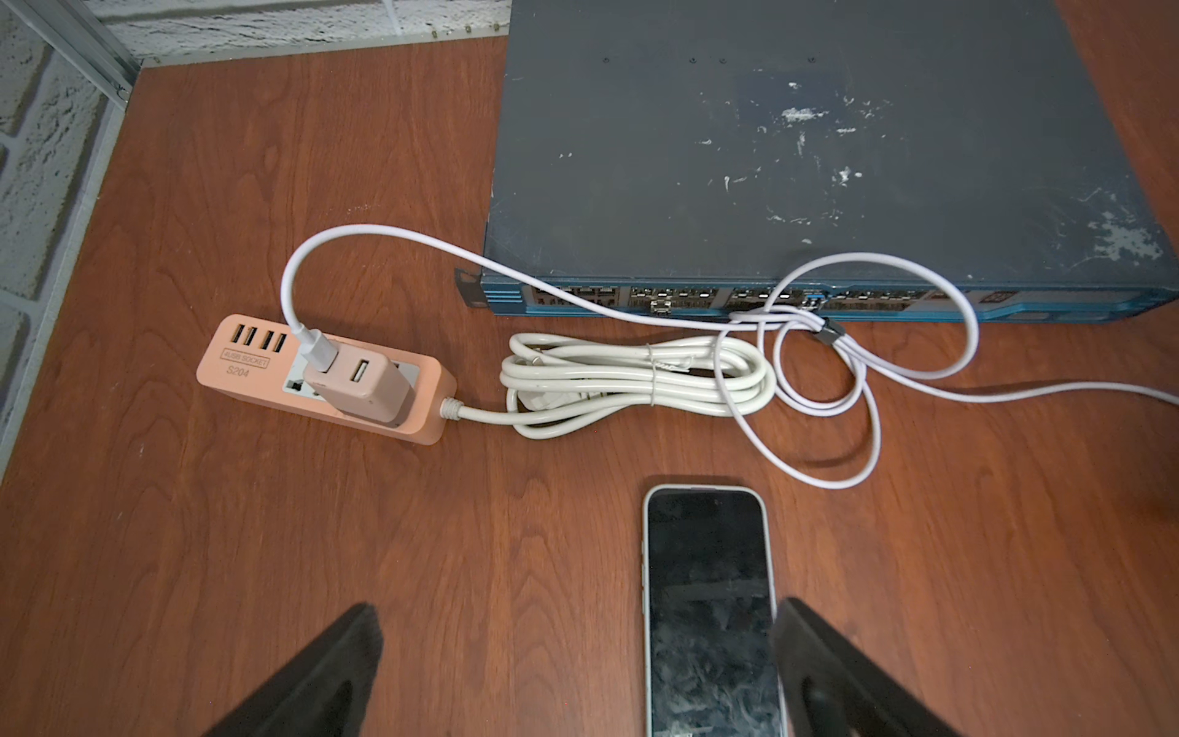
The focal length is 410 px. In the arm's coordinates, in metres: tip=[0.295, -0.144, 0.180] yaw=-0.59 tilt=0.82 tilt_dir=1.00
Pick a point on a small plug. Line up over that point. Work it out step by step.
Small plug: pixel (362, 385)
Where the gripper would land: (584, 570)
Offset right in the picture ≈ -0.114 m
Offset up in the picture ≈ 0.085 m
Picture right, in the arm's axes = (cos(yaw), sin(yaw)) = (cos(-0.59), sin(-0.59)) = (0.831, -0.556)
Picture up, in the arm's axes = (-sin(yaw), cos(yaw)) = (0.556, 0.831)
Move = offset right × picture right + offset up × picture up = -0.114 × (0.831, -0.556) + 0.085 × (0.556, 0.831) = (-0.047, 0.134) m
New position = tip + move = (0.295, -0.144) + (-0.047, 0.134) = (0.248, -0.010) m
Length of the move = √((-0.047)² + 0.134²) = 0.142 m
Lined up before moving (within 0.02 m)? 0.142 ≥ 0.02, so no
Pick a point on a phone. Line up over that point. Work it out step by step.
Phone: pixel (714, 689)
Where the gripper would land: (584, 570)
Offset right in the picture ≈ 0.071 m
Offset up in the picture ≈ -0.055 m
Picture right, in the arm's axes = (cos(yaw), sin(yaw)) = (cos(-0.59), sin(-0.59)) = (0.831, -0.556)
Picture up, in the arm's axes = (-sin(yaw), cos(yaw)) = (0.556, 0.831)
Move = offset right × picture right + offset up × picture up = 0.071 × (0.831, -0.556) + (-0.055) × (0.556, 0.831) = (0.028, -0.085) m
New position = tip + move = (0.295, -0.144) + (0.028, -0.085) = (0.323, -0.229) m
Length of the move = √(0.028² + (-0.085)²) = 0.089 m
Lined up before moving (within 0.02 m)? 0.089 ≥ 0.02, so no
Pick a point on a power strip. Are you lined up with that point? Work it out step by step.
Power strip: pixel (252, 364)
Where the gripper would land: (584, 570)
Offset right in the picture ≈ -0.214 m
Offset up in the picture ≈ 0.115 m
Picture right, in the arm's axes = (cos(yaw), sin(yaw)) = (cos(-0.59), sin(-0.59)) = (0.831, -0.556)
Picture up, in the arm's axes = (-sin(yaw), cos(yaw)) = (0.556, 0.831)
Move = offset right × picture right + offset up × picture up = -0.214 × (0.831, -0.556) + 0.115 × (0.556, 0.831) = (-0.114, 0.215) m
New position = tip + move = (0.295, -0.144) + (-0.114, 0.215) = (0.181, 0.071) m
Length of the move = √((-0.114)² + 0.215²) = 0.243 m
Lined up (within 0.02 m)? 0.243 ≥ 0.02, so no
